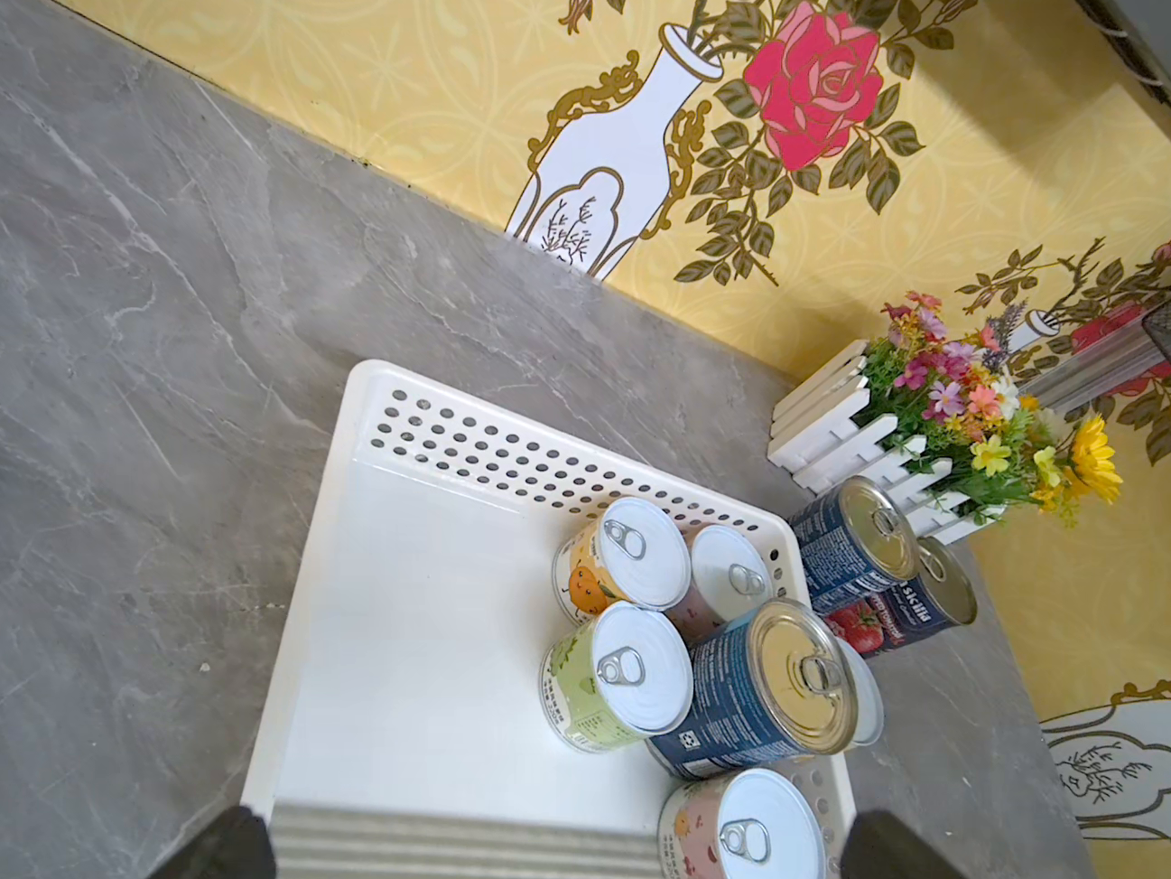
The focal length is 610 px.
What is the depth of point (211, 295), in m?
0.402
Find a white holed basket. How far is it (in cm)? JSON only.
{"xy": [455, 835], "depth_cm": 32.8}
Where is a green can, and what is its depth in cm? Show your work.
Pixel: (618, 672)
Edge pixels: (541, 704), (685, 650)
Size in pixels = √((685 − 541)² + (704 − 650)²) = 154 px
True size ≈ 9.6 cm
Distance from the camera = focal length × true size ÷ size in pixels = 610 × 9.6 ÷ 154 = 38.0 cm
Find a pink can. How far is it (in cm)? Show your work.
Pixel: (738, 827)
Edge pixels: (663, 866), (822, 838)
Size in pixels = √((822 − 663)² + (866 − 838)²) = 161 px
True size ≈ 9.6 cm
Distance from the camera = focal length × true size ÷ size in pixels = 610 × 9.6 ÷ 161 = 36.4 cm
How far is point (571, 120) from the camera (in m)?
0.538
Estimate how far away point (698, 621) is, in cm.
42.4
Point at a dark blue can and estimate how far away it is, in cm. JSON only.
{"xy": [852, 529], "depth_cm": 45.9}
